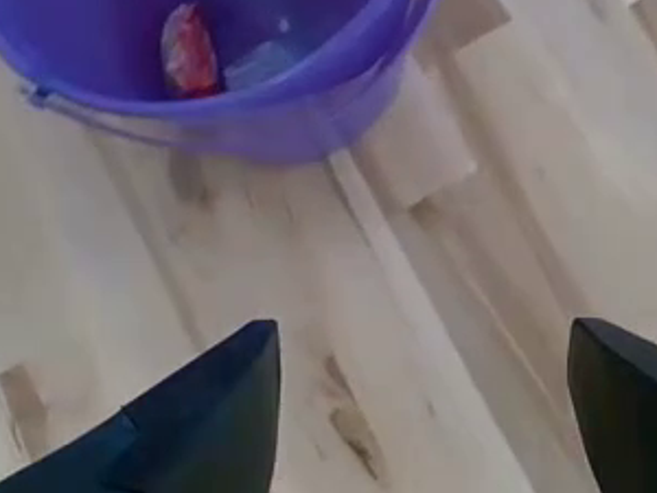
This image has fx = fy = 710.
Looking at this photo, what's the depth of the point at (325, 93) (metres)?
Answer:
It's 0.203 metres away.
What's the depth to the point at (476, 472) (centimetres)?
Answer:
Somewhere near 26.9 centimetres.
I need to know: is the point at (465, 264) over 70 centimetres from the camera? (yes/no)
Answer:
no
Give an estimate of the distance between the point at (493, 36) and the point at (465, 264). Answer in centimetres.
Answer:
roughly 9.8 centimetres
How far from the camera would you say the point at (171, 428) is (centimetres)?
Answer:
It's roughly 7.2 centimetres from the lens.
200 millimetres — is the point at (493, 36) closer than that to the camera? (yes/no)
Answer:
no
